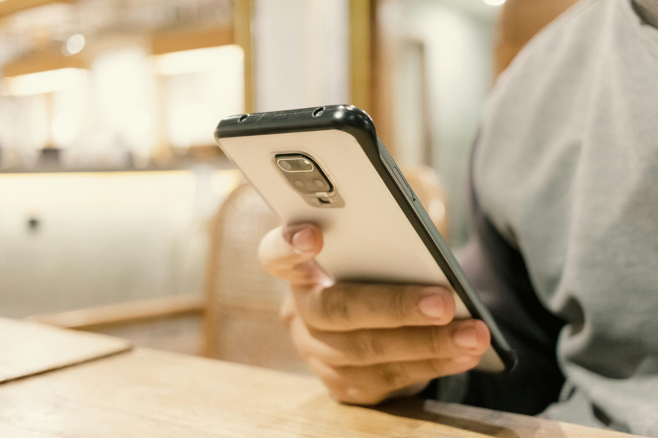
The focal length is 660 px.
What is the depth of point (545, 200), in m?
0.454
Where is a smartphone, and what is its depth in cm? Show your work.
Position in the image: (351, 202)
Endpoints: (233, 115), (514, 354)
Size in pixels = √((514 − 233)² + (354 − 115)²) = 369 px
Real size ≈ 17.3 cm
Depth = focal length × real size / size in pixels = 660 × 17.3 / 369 = 30.9 cm
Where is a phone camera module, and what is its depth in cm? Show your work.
Position in the image: (308, 180)
Endpoints: (276, 155), (339, 207)
Size in pixels = √((339 − 276)² + (207 − 155)²) = 82 px
Real size ≈ 3.9 cm
Depth = focal length × real size / size in pixels = 660 × 3.9 / 82 = 31.4 cm
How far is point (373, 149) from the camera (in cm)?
27.1
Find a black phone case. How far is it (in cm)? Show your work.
Position in the image: (388, 176)
Endpoints: (285, 110), (514, 354)
Size in pixels = √((514 − 285)² + (354 − 110)²) = 335 px
Real size ≈ 14.5 cm
Depth = focal length × real size / size in pixels = 660 × 14.5 / 335 = 28.6 cm
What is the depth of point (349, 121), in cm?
26.4
